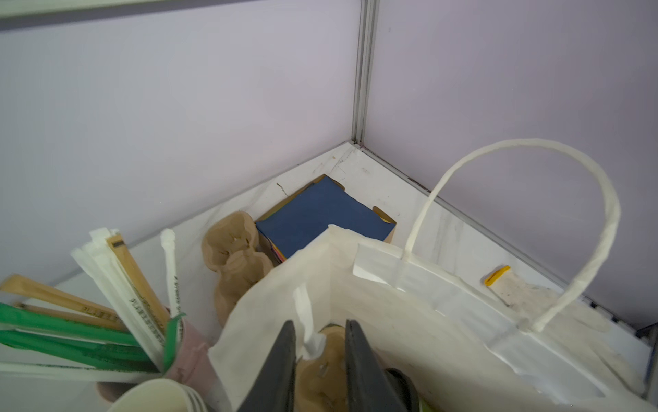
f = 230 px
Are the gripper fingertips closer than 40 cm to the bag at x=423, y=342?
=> Yes
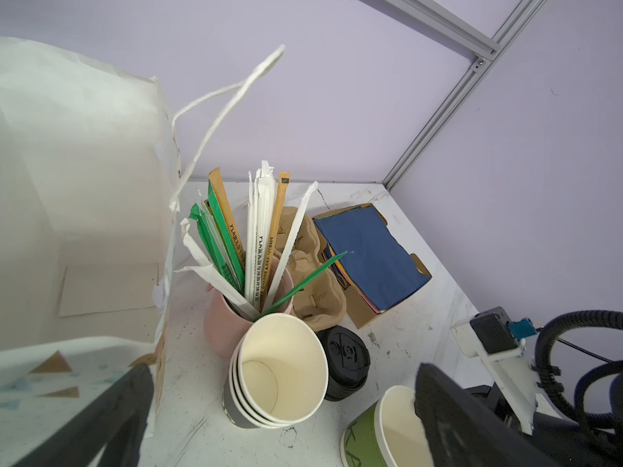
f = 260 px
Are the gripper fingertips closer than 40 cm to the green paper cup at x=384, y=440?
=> Yes
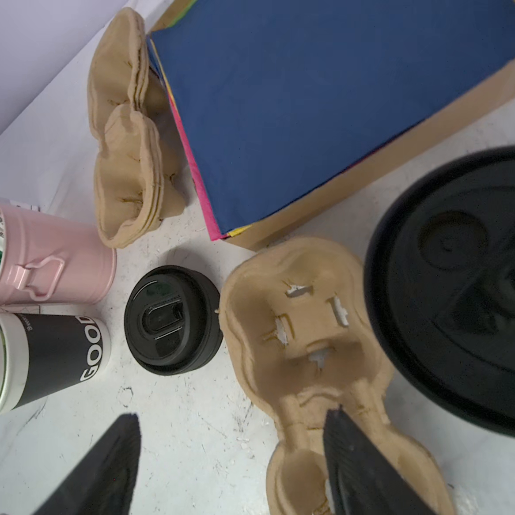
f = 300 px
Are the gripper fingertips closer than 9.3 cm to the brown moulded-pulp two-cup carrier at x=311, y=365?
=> No
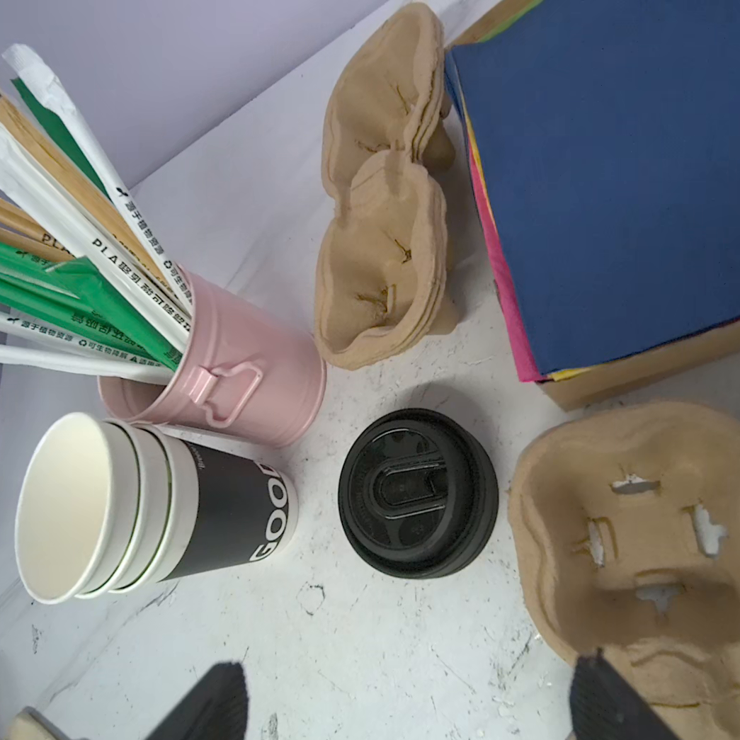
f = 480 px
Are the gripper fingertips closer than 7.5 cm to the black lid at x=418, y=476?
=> No
